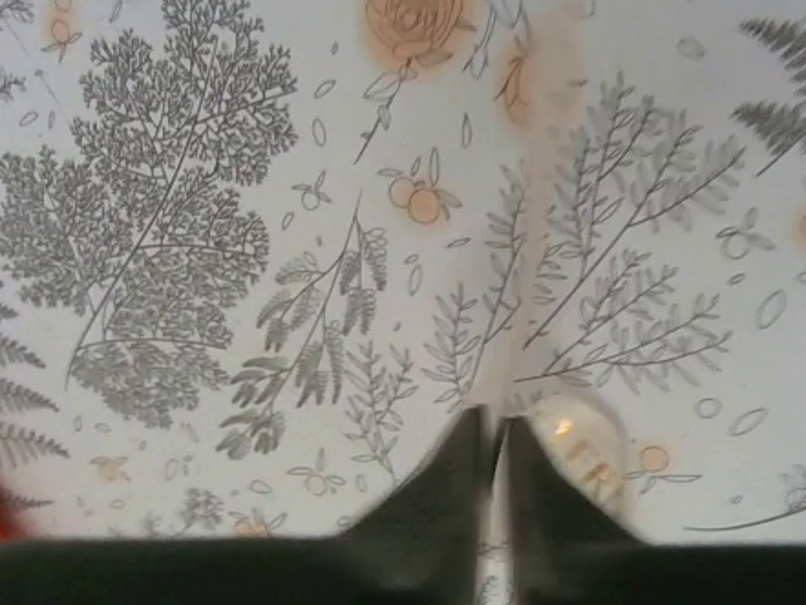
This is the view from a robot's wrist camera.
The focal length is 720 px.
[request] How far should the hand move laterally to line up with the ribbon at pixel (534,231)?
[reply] 1.0 centimeters right, more or less.
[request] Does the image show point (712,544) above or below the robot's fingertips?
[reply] In the image, point (712,544) is below the robot's fingertips.
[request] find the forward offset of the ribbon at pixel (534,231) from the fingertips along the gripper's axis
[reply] Approximately 6.7 centimeters.
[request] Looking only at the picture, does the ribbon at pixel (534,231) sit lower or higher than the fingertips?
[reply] The ribbon at pixel (534,231) is higher in the picture.
